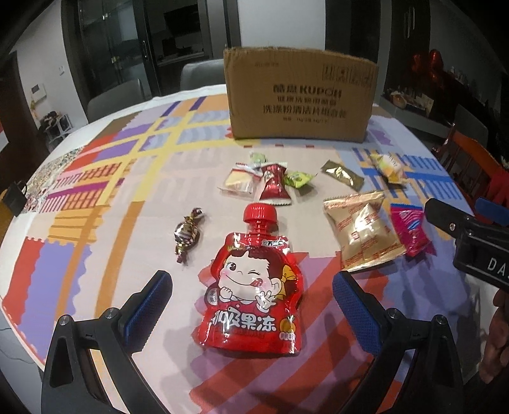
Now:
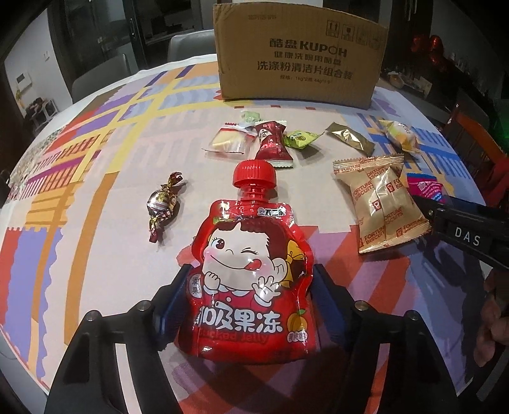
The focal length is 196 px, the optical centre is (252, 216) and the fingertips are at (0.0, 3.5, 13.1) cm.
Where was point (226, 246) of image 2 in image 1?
[237, 268]
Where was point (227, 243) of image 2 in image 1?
[238, 266]
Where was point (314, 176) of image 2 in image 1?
[308, 211]
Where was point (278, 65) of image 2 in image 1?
[281, 108]
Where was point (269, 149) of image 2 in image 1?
[272, 190]
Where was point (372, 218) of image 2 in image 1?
[350, 246]
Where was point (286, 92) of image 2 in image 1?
[289, 132]
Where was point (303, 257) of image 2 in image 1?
[295, 277]
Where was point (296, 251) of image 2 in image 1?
[289, 273]
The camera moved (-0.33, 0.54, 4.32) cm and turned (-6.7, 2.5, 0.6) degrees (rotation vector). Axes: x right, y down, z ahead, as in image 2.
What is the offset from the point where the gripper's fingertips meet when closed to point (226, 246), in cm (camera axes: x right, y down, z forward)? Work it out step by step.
Match in image 1: (237, 268)
Lens distortion: small
Corrected for the turn = (237, 268) rotated by (6.7, -2.5, -0.6) degrees = (229, 244)
Parallax in x = 229 - 226 = 3 px, too small to triangulate
Depth: about 11.4 cm
Right of the camera = (x - centre x) * depth / focal length = (226 - 252) * 11.4 / 196 = -1.5 cm
Down from the camera = (y - centre y) * depth / focal length = (246 - 216) * 11.4 / 196 = 1.7 cm
From the fingertips = (right, down, depth) - fingertips = (-1.5, 1.7, 11.4) - (0.0, 3.5, 13.1) = (-1.5, -1.8, -1.7) cm
Between the fingers? no
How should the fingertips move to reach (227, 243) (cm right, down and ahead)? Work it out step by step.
Match in image 1: (238, 266)
Lens distortion: small
Corrected for the turn = (238, 266) rotated by (6.7, -2.5, -0.6) degrees = (230, 243)
Parallax in x = 230 - 227 = 3 px, too small to triangulate
Depth: about 11.4 cm
Right of the camera = (x - centre x) * depth / focal length = (227 - 252) * 11.4 / 196 = -1.5 cm
Down from the camera = (y - centre y) * depth / focal length = (243 - 216) * 11.4 / 196 = 1.6 cm
From the fingertips = (right, down, depth) - fingertips = (-1.5, 1.6, 11.4) - (0.0, 3.5, 13.1) = (-1.5, -1.9, -1.7) cm
Between the fingers? no
